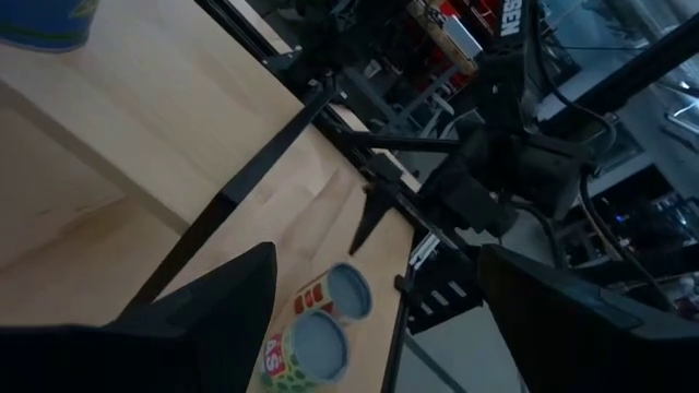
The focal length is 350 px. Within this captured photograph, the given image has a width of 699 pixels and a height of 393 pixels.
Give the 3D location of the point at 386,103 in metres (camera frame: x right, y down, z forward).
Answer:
(0.287, -0.818, 2.979)

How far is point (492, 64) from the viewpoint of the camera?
371 mm

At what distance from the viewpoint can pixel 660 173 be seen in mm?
3875

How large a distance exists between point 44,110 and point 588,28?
4.71 metres

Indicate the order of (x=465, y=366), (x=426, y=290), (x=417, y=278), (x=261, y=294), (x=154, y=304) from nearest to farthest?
(x=154, y=304) < (x=261, y=294) < (x=417, y=278) < (x=426, y=290) < (x=465, y=366)

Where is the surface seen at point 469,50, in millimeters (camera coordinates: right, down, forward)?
(836, -1068, 2512)

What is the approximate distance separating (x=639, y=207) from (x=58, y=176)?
5.06m

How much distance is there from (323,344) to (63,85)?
10.51 inches

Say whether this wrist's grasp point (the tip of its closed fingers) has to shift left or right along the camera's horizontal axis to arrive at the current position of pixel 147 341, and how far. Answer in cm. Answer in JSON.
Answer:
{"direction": "left", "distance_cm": 3.8}

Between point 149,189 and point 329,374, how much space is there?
8.65 inches

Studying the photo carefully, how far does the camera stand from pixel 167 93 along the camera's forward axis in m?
0.22

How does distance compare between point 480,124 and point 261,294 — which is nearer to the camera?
point 261,294

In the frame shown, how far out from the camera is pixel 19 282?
0.24 meters

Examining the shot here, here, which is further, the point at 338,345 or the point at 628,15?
the point at 628,15

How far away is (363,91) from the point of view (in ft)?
9.50

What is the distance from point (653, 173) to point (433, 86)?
9.779 feet

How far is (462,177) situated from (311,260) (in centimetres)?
21.9

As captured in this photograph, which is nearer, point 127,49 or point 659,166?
point 127,49

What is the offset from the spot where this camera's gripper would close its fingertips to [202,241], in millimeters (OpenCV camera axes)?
(-87, 2, 71)

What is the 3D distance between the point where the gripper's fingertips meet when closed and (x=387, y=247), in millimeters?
496

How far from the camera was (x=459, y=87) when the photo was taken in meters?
2.94

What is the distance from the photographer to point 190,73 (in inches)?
9.85

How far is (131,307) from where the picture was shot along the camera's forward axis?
0.755 ft

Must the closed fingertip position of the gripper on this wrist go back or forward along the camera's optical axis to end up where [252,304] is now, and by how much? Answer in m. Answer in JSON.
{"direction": "back", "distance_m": 0.025}

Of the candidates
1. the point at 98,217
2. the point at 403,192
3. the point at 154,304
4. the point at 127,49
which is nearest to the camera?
the point at 154,304

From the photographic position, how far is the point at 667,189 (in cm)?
383.9

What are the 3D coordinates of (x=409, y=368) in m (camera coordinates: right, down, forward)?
(0.288, 0.852, 1.781)
